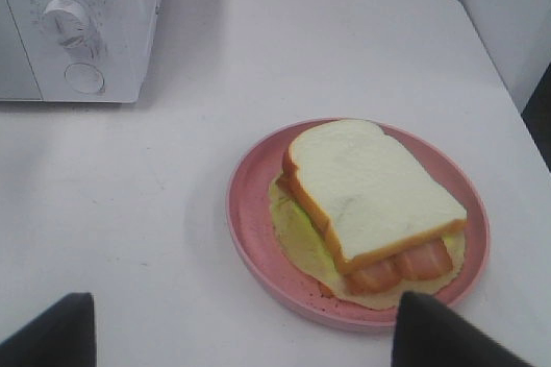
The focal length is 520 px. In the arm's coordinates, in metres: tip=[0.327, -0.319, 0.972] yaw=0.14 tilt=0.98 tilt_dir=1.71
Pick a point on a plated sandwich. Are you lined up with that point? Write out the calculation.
Plated sandwich: at (371, 199)
Going straight down, the gripper lands: below the image
Gap right in the image ≈ 0.102 m
Gap up in the image ≈ 0.181 m
Image right, in the arm's axes = (cos(yaw), sin(yaw)) = (cos(0.14), sin(0.14)) = (0.990, 0.140)
Image up, in the arm's axes = (-sin(yaw), cos(yaw)) = (-0.140, 0.990)
Move = gap right * image right + gap up * image up = 0.102 * (0.990, 0.140) + 0.181 * (-0.140, 0.990) = (0.076, 0.193) m
New position = tip + move = (0.327, -0.319) + (0.076, 0.193) = (0.403, -0.126) m
Distance to move = sqrt(0.076^2 + 0.193^2) = 0.207 m
Lined up (within 0.02 m)? 0.207 >= 0.02, so no
